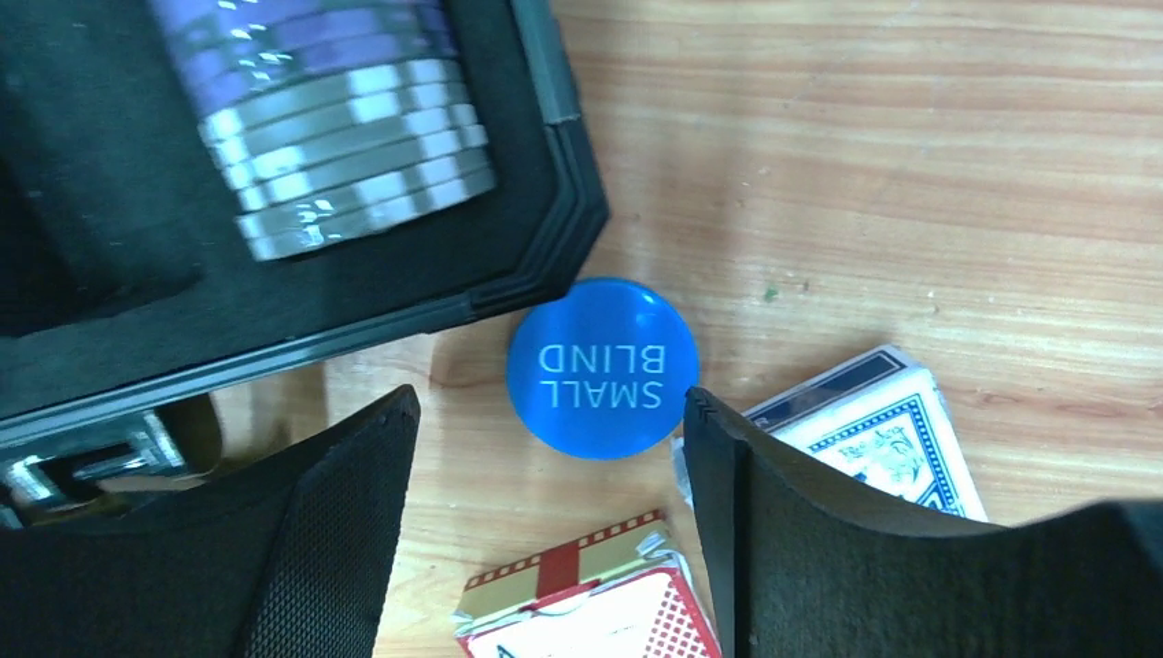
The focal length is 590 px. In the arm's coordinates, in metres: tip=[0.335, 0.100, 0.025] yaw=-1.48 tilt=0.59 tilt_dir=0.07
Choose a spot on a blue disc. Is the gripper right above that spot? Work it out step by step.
Blue disc: at (601, 365)
Where the gripper would land: (553, 392)
Offset right in the picture ≈ 0.013 m
Offset up in the picture ≈ 0.008 m
Picture right, in the arm's axes = (cos(yaw), sin(yaw)) = (cos(-1.48), sin(-1.48)) = (0.091, -0.996)
Picture up, in the arm's axes = (-sin(yaw), cos(yaw)) = (0.996, 0.091)
Move = offset right × picture right + offset up × picture up = 0.013 × (0.091, -0.996) + 0.008 × (0.996, 0.091) = (0.009, -0.012) m
Goal = tip + move = (0.335, 0.100) + (0.009, -0.012) = (0.344, 0.088) m
Length of the move = √(0.009² + (-0.012)²) = 0.015 m
Lined up (within 0.02 m)? 0.015 < 0.02, so yes
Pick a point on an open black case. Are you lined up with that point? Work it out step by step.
Open black case: at (564, 177)
Where the gripper would land: (553, 392)
Offset right in the picture ≈ 0.004 m
Offset up in the picture ≈ 0.057 m
Picture right, in the arm's axes = (cos(yaw), sin(yaw)) = (cos(-1.48), sin(-1.48)) = (0.091, -0.996)
Picture up, in the arm's axes = (-sin(yaw), cos(yaw)) = (0.996, 0.091)
Move = offset right × picture right + offset up × picture up = 0.004 × (0.091, -0.996) + 0.057 × (0.996, 0.091) = (0.057, 0.001) m
Goal = tip + move = (0.335, 0.100) + (0.057, 0.001) = (0.392, 0.101) m
Length of the move = √(0.057² + 0.001²) = 0.057 m
Lined up (within 0.02 m)? 0.057 ≥ 0.02, so no
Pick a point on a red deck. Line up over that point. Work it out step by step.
Red deck: at (590, 610)
Where the gripper would land: (553, 392)
Offset right in the picture ≈ 0.010 m
Offset up in the picture ≈ -0.058 m
Picture right, in the arm's axes = (cos(yaw), sin(yaw)) = (cos(-1.48), sin(-1.48)) = (0.091, -0.996)
Picture up, in the arm's axes = (-sin(yaw), cos(yaw)) = (0.996, 0.091)
Move = offset right × picture right + offset up × picture up = 0.010 × (0.091, -0.996) + (-0.058) × (0.996, 0.091) = (-0.057, -0.015) m
Goal = tip + move = (0.335, 0.100) + (-0.057, -0.015) = (0.278, 0.085) m
Length of the move = √((-0.057)² + (-0.015)²) = 0.059 m
Lined up already (within 0.02 m)? 0.059 ≥ 0.02, so no
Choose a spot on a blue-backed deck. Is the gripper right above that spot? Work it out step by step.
Blue-backed deck: at (878, 425)
Where the gripper would land: (553, 392)
Offset right in the picture ≈ 0.081 m
Offset up in the picture ≈ -0.003 m
Picture right, in the arm's axes = (cos(yaw), sin(yaw)) = (cos(-1.48), sin(-1.48)) = (0.091, -0.996)
Picture up, in the arm's axes = (-sin(yaw), cos(yaw)) = (0.996, 0.091)
Move = offset right × picture right + offset up × picture up = 0.081 × (0.091, -0.996) + (-0.003) × (0.996, 0.091) = (0.004, -0.081) m
Goal = tip + move = (0.335, 0.100) + (0.004, -0.081) = (0.339, 0.019) m
Length of the move = √(0.004² + (-0.081)²) = 0.081 m
Lined up (within 0.02 m)? 0.081 ≥ 0.02, so no
